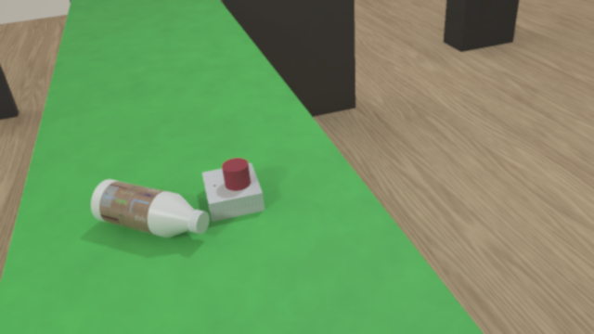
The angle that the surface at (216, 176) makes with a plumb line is 90 degrees.
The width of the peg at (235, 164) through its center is 4 centimetres.
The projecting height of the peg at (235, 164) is 3 centimetres.
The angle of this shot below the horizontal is 32 degrees.
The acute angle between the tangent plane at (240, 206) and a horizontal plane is 90 degrees.
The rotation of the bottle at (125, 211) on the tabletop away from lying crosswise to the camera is 24 degrees.
